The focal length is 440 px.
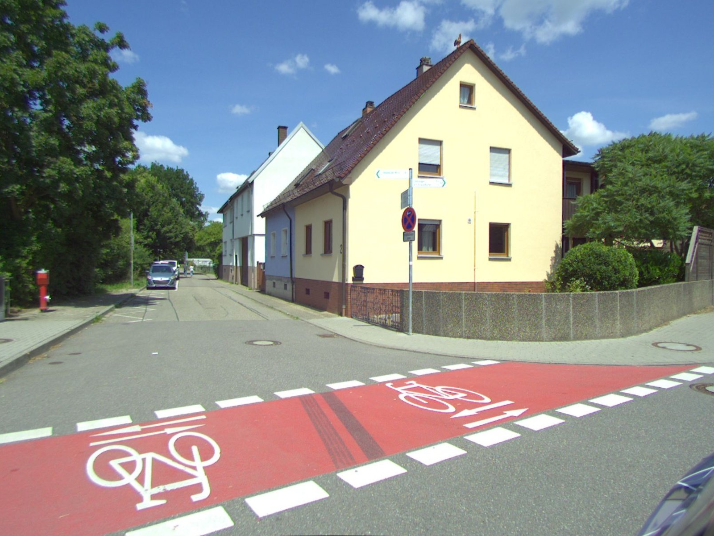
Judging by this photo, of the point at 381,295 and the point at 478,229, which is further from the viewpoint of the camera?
the point at 478,229

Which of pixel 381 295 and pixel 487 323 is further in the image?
pixel 381 295

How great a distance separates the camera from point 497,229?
20.7 meters

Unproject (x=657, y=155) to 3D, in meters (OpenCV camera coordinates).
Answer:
(9.06, -3.26, 13.80)

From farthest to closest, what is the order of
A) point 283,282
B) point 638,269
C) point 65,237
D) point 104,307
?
point 283,282, point 65,237, point 104,307, point 638,269

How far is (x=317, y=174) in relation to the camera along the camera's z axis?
18.6m

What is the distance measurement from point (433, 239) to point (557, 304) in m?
7.03

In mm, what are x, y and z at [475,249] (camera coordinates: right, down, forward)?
(4223, -629, 16170)

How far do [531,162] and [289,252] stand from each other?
10817 mm

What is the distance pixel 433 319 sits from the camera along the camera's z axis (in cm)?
1031

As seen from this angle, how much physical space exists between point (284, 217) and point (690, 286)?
1571 centimetres

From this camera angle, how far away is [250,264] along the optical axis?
29721 millimetres

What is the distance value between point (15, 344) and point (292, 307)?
1052cm

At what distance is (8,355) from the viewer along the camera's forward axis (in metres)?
6.51

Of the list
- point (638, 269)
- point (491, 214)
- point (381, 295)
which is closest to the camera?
point (381, 295)

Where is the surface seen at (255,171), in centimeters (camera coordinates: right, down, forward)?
(-658, -600, 2817)

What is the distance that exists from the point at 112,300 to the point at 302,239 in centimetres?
816

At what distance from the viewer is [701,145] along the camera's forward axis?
13.4 m

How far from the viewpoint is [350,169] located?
13969 mm

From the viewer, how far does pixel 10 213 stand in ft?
48.7

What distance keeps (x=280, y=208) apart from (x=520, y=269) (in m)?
11.5

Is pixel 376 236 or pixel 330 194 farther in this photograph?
pixel 330 194

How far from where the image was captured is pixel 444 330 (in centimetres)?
1008
